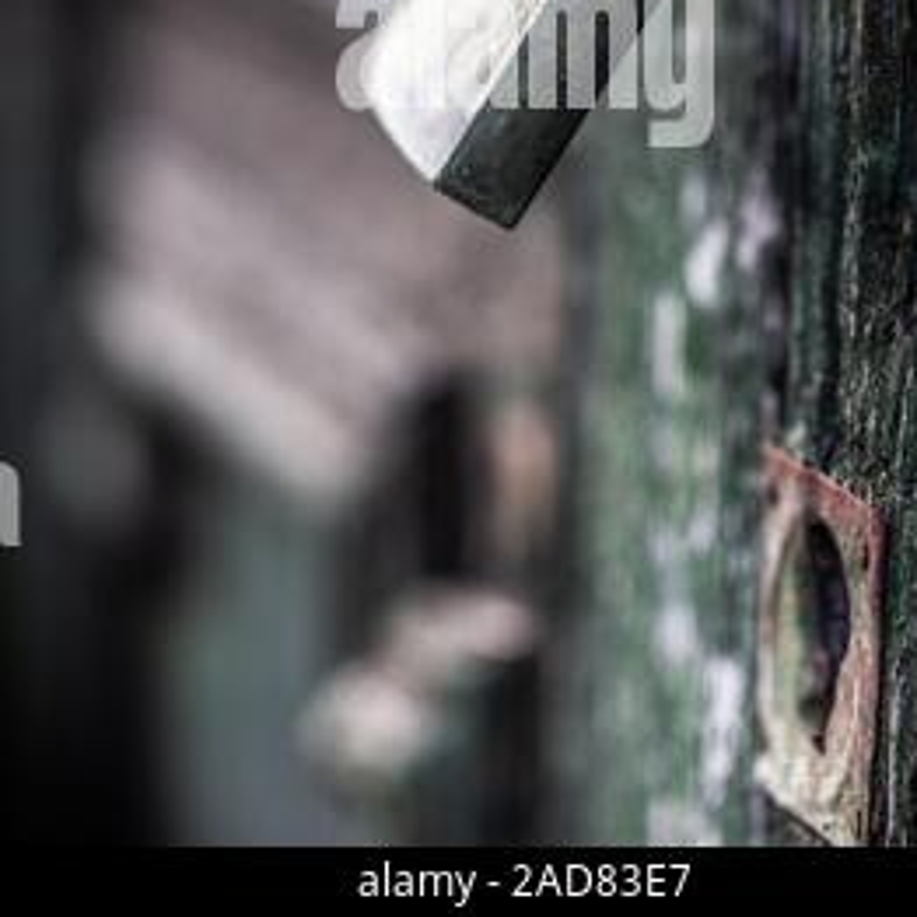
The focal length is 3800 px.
### Quick one: depth of the keyhole @ x=820, y=628?
[1] 26.6 cm [2] 43.5 cm
2

### Report the depth value at the spot at pixel x=876, y=495.
[1] 80.5 cm [2] 40.4 cm
2

### I'd like to know the distance between the keyhole @ x=820, y=628 and the spot at pixel x=803, y=607. (Unit: centimetres)
0.4 cm.

### Where along the depth axis is the spot at pixel x=803, y=607, counting from the camera?
[1] 72.7 cm [2] 43.7 cm
2

